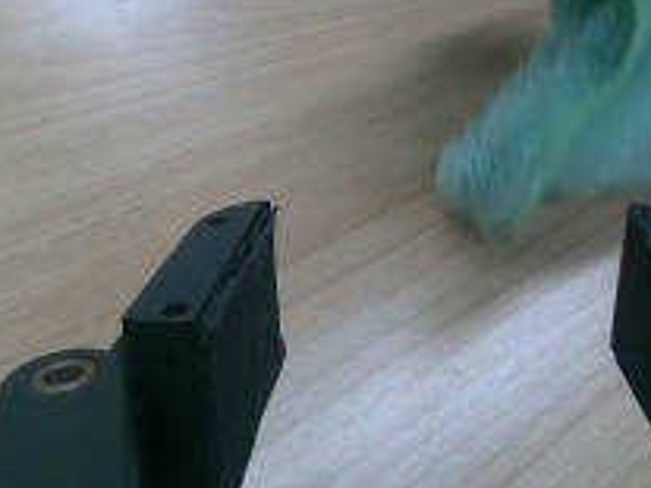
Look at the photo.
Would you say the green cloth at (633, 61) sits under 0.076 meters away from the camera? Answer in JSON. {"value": false}
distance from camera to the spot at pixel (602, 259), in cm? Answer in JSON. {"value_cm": 18.0}
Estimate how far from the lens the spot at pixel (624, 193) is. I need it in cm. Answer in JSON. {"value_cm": 19.4}
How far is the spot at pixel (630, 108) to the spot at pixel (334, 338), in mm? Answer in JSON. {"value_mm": 97}
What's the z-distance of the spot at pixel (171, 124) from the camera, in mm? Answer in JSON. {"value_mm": 207}
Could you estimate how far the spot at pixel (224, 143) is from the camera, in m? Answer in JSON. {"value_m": 0.203}
